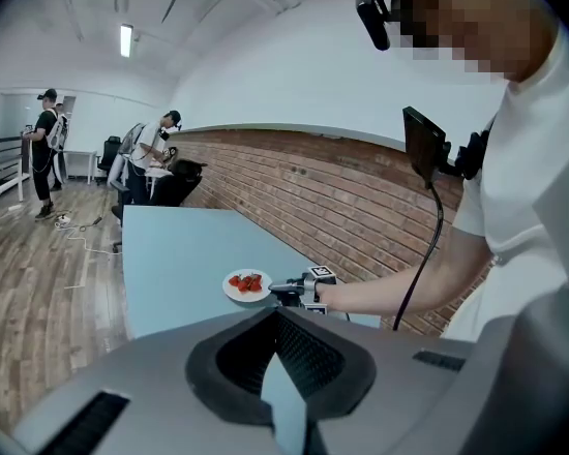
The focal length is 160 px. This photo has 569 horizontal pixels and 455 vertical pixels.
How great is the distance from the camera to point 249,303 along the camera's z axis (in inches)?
16.72

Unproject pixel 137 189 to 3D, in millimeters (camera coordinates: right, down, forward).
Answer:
(-1718, -464, 1379)

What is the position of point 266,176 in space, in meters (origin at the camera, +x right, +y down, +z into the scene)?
(-0.124, -0.358, 1.056)

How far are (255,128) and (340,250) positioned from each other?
1.034 metres

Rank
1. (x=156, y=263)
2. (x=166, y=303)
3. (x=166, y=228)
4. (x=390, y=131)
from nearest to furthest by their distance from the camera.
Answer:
(x=166, y=303) < (x=156, y=263) < (x=390, y=131) < (x=166, y=228)

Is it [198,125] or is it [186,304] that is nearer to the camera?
[186,304]

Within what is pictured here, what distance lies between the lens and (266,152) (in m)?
1.059

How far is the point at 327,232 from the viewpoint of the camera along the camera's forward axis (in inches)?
31.66

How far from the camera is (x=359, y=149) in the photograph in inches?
27.35

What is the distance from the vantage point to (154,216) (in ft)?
2.181

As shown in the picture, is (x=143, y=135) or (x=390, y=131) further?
(x=143, y=135)

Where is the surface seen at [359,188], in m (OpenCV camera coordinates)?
(0.359, -0.187, 0.706)

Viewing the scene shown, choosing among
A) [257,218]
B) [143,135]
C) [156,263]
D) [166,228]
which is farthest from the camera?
[143,135]

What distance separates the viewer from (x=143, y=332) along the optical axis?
8.46 inches

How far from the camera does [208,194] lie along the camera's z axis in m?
1.553

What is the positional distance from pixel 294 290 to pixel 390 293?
0.240 metres

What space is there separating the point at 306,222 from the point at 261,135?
765 mm

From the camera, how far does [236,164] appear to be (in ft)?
4.157

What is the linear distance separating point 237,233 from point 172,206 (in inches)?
30.00

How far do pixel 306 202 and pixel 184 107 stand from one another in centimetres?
281.7

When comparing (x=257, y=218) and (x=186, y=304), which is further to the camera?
(x=257, y=218)

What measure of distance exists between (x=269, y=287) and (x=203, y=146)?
6.513 ft

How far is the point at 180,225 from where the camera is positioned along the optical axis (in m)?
0.686
